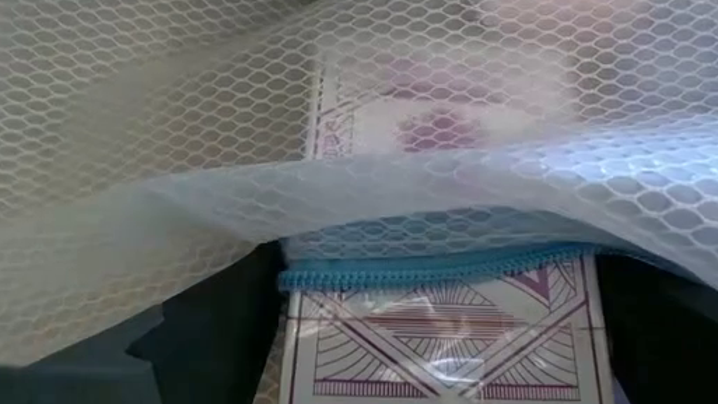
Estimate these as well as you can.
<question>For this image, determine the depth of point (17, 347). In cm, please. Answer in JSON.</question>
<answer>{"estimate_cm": 9.9}</answer>
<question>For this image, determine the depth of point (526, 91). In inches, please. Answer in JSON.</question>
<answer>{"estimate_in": 4.4}</answer>
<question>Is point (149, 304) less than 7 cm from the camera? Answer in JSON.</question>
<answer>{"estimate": false}</answer>
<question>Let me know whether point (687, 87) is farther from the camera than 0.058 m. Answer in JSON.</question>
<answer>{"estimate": true}</answer>
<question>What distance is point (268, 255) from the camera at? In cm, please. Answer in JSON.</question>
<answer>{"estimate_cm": 10.1}</answer>
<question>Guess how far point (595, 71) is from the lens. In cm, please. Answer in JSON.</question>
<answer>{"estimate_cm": 11.3}</answer>
